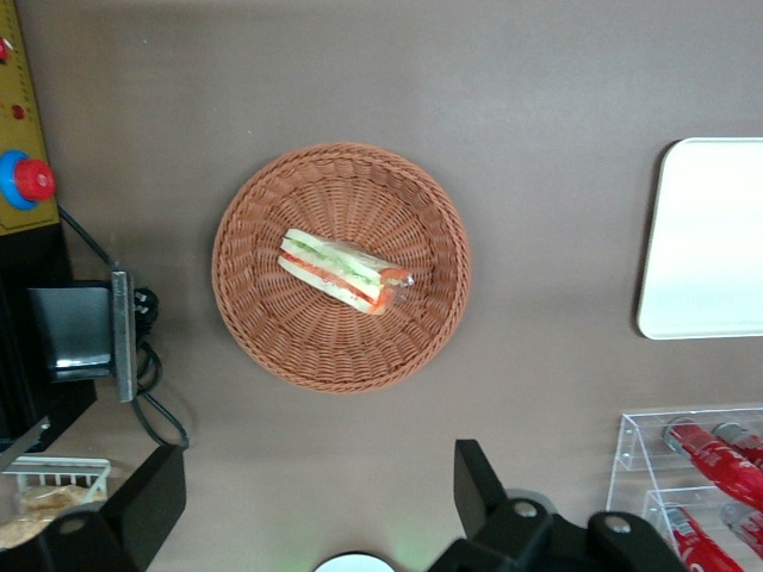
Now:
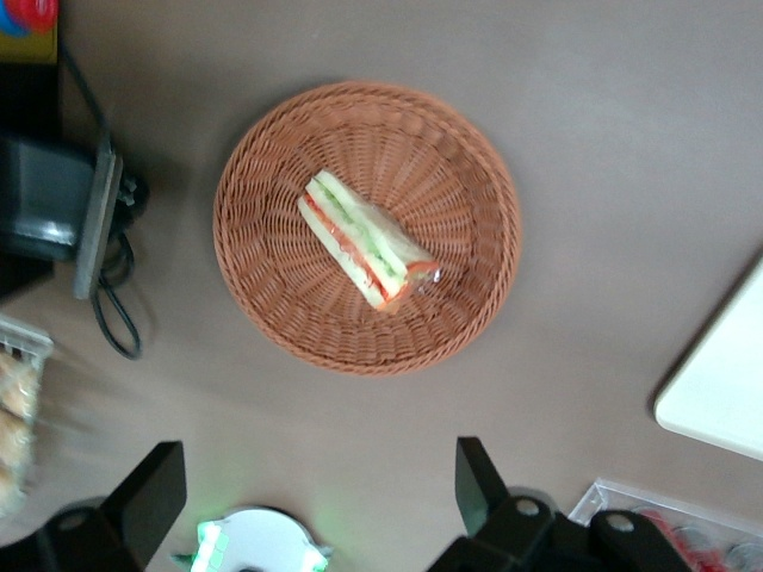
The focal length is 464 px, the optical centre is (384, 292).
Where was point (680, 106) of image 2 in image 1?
[540, 83]
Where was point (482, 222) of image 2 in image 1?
[429, 224]
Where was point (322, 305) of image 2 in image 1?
[328, 341]
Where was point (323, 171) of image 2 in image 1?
[290, 229]
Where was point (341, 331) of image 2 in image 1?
[351, 358]
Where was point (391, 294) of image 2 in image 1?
[375, 298]
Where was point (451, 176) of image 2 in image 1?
[391, 198]
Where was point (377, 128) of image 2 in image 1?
[320, 181]
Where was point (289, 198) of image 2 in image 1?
[270, 262]
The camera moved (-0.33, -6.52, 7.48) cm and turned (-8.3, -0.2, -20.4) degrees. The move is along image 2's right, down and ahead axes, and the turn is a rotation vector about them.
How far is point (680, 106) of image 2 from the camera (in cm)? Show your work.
In image 1: (540, 83)
Lens distortion: small
With the camera's turn undone = (540, 83) rotated by (8.3, 0.2, 20.4) degrees = (633, 73)
Disparity in x = 633 − 680 = -47 px
Pixels from centre = 633 − 384 = 249 px
Depth = (focal length × move right − pixels from centre × move ahead) / disparity = (464 × (-0.33) − 249 × 7.48) / (-47) = (-153.12 − 1862.52) / (-47) = -2015.64 / (-47) = 42.9 cm
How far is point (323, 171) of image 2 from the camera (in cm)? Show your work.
In image 1: (290, 229)
Lens distortion: small
With the camera's turn undone = (290, 229) rotated by (8.3, 0.2, 20.4) degrees = (329, 130)
Disparity in y = 130 − 171 = -41 px
Pixels from centre = 130 − 292 = -162 px
Depth = (focal length × move down − pixels from centre × move ahead) / disparity = (464 × (-6.52) − (-162) × 7.48) / (-41) = (-3025.28 − (-1211.76)) / (-41) = -1813.52 / (-41) = 44.2 cm
